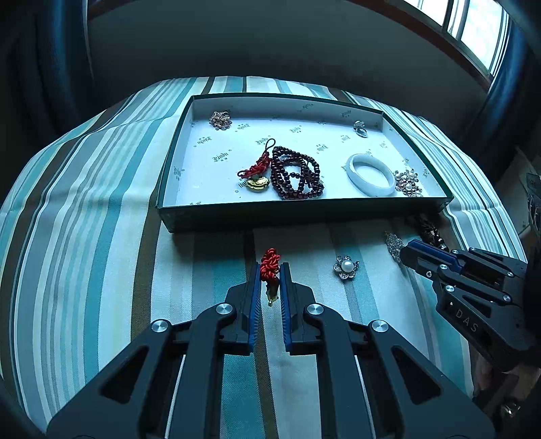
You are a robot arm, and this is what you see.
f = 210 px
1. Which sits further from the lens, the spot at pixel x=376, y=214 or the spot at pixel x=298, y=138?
spot at pixel x=298, y=138
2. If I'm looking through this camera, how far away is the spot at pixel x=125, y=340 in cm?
10.6
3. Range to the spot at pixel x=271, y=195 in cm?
19.7
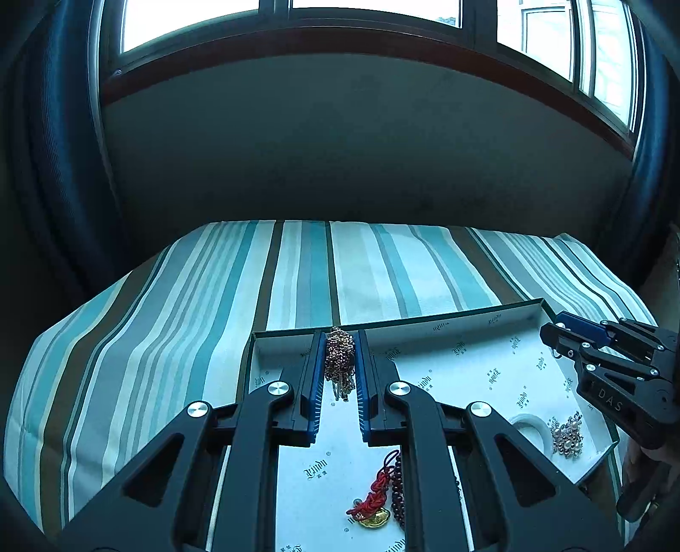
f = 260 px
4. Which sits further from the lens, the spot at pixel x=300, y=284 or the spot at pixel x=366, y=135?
spot at pixel x=366, y=135
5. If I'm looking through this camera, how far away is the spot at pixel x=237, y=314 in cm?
29.4
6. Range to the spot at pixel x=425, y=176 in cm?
63.3
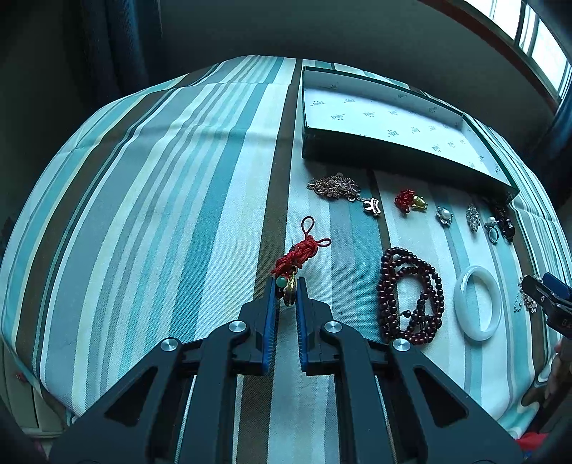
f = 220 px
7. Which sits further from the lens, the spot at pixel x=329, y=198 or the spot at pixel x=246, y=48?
spot at pixel x=246, y=48
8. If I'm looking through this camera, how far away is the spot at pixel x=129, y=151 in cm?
20.2
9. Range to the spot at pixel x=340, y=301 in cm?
13.5
